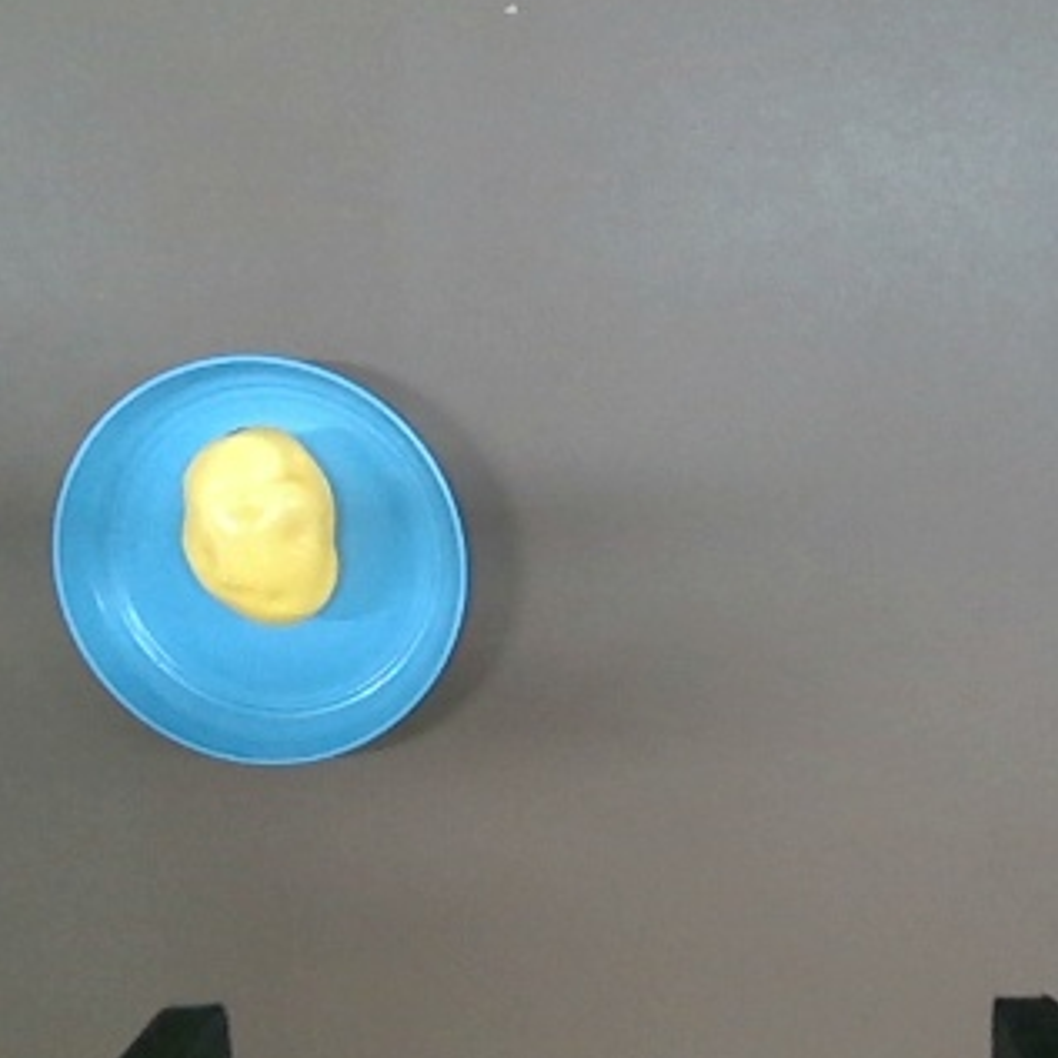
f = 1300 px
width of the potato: 6.9 centimeters.
